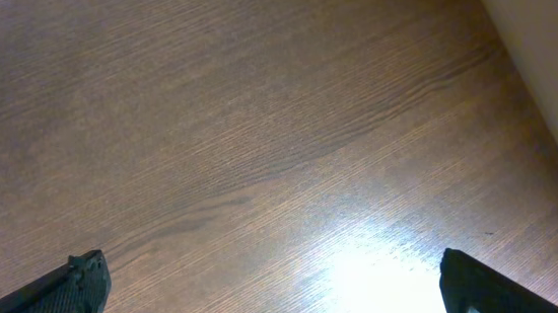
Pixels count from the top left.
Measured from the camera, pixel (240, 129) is 33.5 centimeters away.
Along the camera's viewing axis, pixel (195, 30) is 33.4 centimeters out.
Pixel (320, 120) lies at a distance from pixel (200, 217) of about 16.0 centimeters.
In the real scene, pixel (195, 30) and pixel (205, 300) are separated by 26.9 centimeters, point to point.
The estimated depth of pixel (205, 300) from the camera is 31.3 centimeters.
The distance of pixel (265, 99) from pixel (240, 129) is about 4.1 centimeters.
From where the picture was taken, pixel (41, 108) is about 29.6 centimeters away.
